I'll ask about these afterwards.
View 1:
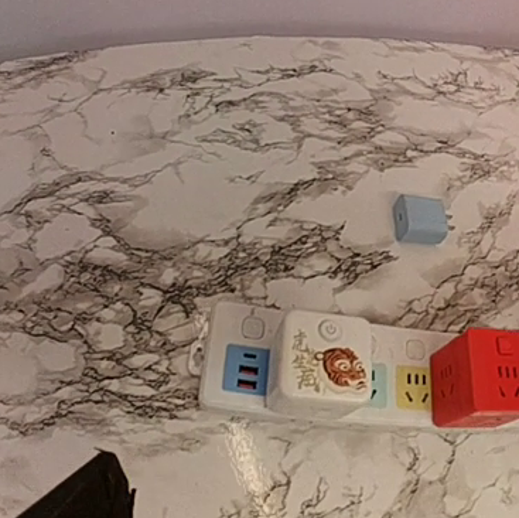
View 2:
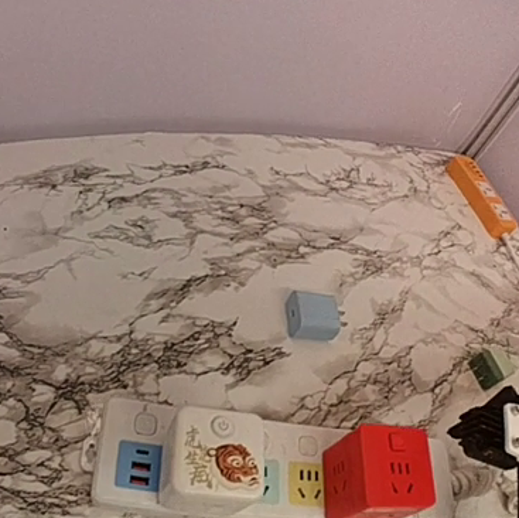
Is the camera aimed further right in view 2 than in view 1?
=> yes
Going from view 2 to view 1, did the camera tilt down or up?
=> down
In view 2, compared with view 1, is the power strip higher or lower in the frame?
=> lower
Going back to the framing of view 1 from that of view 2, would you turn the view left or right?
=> left
